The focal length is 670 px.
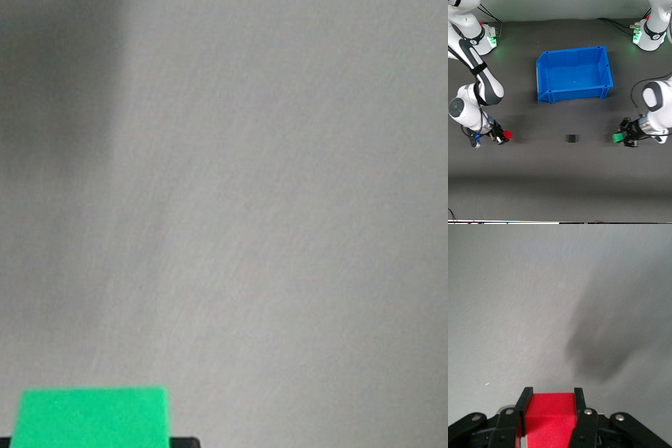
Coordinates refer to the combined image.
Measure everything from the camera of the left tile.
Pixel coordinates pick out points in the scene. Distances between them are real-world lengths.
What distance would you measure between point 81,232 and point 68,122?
0.130ft

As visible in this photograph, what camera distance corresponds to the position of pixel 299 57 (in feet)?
0.655

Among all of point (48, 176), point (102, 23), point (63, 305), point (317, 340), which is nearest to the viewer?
point (102, 23)

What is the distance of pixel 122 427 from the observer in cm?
14.4

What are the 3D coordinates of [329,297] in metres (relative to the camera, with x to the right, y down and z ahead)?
(0.038, 0.027, 0.252)

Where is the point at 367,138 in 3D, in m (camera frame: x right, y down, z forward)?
(0.044, -0.026, 0.218)

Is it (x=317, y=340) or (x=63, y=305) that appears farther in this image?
(x=317, y=340)

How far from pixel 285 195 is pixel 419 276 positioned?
0.064m

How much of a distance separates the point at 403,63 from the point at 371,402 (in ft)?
0.485

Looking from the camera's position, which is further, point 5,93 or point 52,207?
point 52,207

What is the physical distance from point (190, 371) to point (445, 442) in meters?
0.127

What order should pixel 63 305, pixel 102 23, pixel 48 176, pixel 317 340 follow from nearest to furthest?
pixel 102 23
pixel 48 176
pixel 63 305
pixel 317 340

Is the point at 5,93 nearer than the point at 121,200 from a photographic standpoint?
Yes

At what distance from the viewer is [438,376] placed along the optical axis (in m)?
0.284

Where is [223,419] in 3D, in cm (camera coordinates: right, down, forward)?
(-0.1, 8.3, 28.3)

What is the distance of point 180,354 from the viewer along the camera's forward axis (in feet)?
0.847

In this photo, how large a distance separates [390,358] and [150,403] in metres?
0.148

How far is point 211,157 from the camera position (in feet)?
0.699

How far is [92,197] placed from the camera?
0.215m

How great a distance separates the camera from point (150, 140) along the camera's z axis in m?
0.207

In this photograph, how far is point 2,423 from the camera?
0.878 ft

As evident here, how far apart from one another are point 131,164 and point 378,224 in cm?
8.8

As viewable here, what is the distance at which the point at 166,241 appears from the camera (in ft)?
0.751
